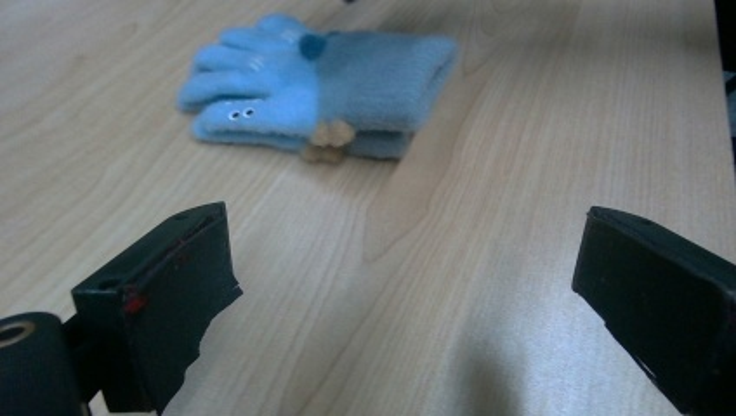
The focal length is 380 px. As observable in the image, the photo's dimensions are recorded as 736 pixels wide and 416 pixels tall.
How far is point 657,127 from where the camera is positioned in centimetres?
18.4

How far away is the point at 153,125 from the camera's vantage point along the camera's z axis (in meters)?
0.192

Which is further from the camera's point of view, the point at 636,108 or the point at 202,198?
the point at 636,108

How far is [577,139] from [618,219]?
116 mm

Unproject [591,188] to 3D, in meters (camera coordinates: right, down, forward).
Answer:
(0.096, -0.009, 0.162)

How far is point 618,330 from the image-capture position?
0.257 ft

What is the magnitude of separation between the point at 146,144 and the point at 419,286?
148 millimetres

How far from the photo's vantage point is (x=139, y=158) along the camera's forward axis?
0.179 m

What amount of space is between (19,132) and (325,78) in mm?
160

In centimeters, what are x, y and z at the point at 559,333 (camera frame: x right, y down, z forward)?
(6.4, 4.2, 12.5)

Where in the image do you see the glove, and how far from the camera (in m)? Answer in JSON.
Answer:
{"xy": [322, 82], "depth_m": 0.177}

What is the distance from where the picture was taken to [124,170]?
17.4cm

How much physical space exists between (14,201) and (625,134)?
28.2 cm

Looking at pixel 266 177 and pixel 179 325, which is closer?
pixel 179 325

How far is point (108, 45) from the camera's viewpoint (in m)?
0.240

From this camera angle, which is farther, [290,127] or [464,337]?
[290,127]

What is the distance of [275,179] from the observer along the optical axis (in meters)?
0.169

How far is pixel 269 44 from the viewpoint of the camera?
0.201 m
